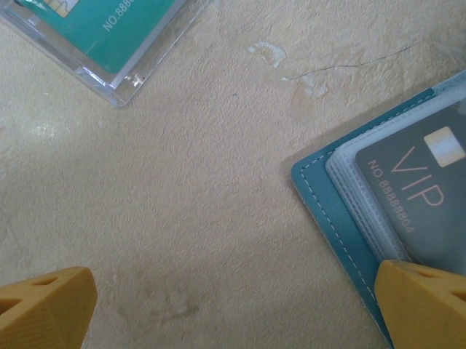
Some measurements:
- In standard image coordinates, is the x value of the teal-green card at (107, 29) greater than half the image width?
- No
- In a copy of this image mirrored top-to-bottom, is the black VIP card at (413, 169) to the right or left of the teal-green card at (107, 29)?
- Right
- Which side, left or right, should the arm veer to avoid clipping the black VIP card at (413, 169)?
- Left
